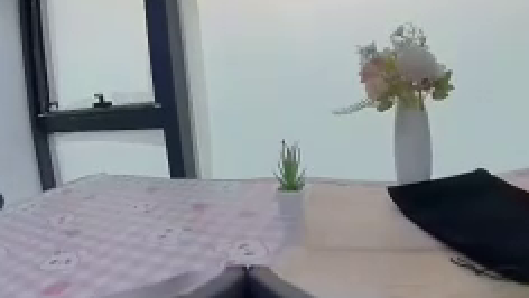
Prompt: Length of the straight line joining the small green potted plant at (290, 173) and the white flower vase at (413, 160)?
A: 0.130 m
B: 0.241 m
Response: B

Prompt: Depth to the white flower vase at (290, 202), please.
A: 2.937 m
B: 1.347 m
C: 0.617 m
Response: C

